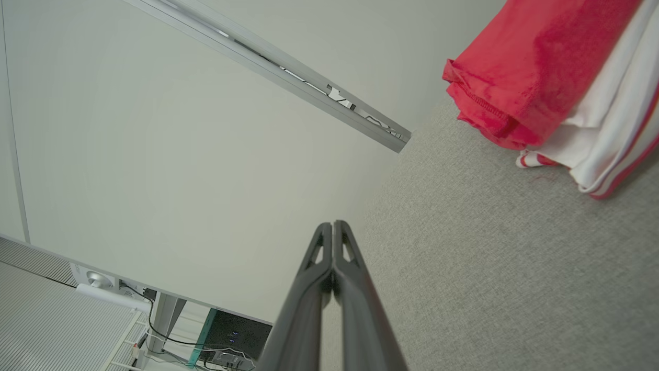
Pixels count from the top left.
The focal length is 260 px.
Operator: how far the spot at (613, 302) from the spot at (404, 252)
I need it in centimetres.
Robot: About 17.1 cm, straight-line.
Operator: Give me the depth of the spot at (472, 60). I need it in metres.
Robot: Its depth is about 0.216 m.
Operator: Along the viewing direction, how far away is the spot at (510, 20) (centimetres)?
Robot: About 19.1 cm from the camera.
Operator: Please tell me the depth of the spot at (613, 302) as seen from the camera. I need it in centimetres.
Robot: About 11.4 cm from the camera.
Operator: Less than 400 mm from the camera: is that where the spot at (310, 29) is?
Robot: nope
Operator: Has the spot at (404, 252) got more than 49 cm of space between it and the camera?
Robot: nope
